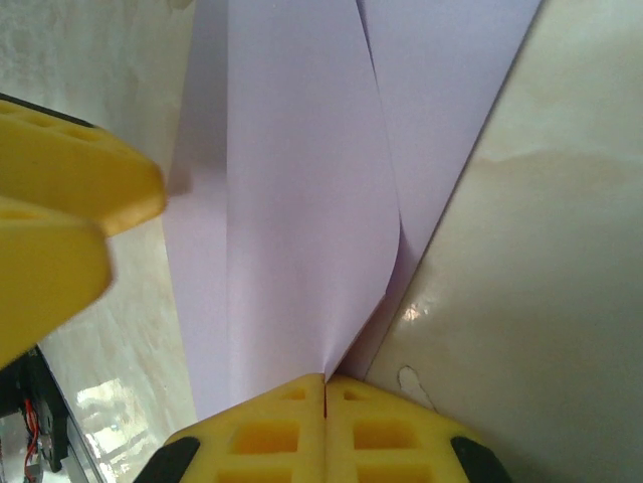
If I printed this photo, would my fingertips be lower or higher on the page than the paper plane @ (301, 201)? Lower.
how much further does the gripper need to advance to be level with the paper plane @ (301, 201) ~0.018 m.
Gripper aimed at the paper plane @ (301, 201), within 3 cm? Nope.
